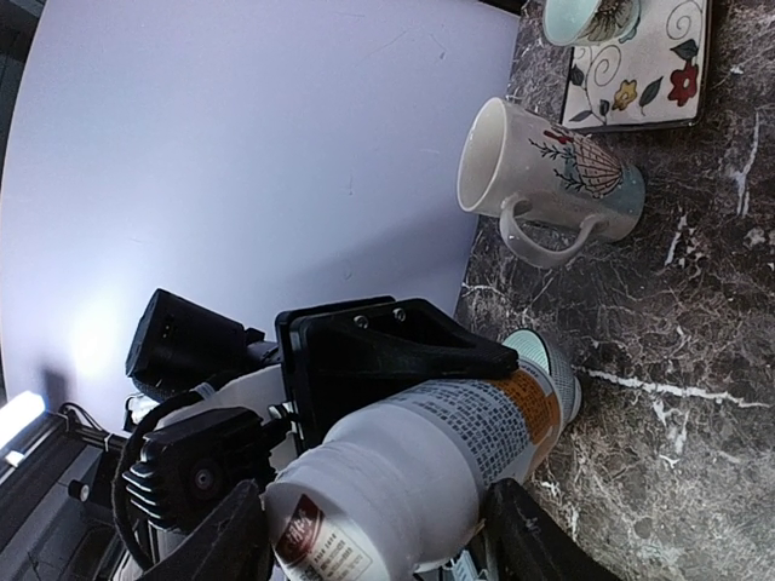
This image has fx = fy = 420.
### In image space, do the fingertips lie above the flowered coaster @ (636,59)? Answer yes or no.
No.

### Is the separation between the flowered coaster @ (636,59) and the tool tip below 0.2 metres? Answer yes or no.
no

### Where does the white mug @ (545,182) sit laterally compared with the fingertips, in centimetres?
My estimate is 11.6 centimetres right.

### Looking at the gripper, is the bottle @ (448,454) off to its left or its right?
Right!

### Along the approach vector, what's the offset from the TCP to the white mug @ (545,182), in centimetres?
20.9 centimetres more.

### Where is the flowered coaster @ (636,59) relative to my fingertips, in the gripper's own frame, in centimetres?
It's 23.3 centimetres right, 15.4 centimetres up and 28.5 centimetres forward.

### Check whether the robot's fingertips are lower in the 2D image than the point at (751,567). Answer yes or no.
No.

